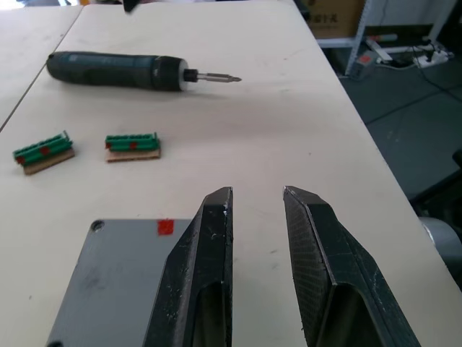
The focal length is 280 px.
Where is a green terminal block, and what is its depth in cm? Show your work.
Position in the image: (148, 141)
Opposite edges: (105, 144), (158, 141)
Span in the image = √((158 - 105)² + (144 - 141)²) = 53 px
Physical span ≈ 4.8 cm
Distance = focal length · physical span / span in the image = 280 · 4.8 / 53 = 25.4 cm
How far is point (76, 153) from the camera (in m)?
0.272
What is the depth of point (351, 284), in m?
0.058
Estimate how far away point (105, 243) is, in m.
0.152
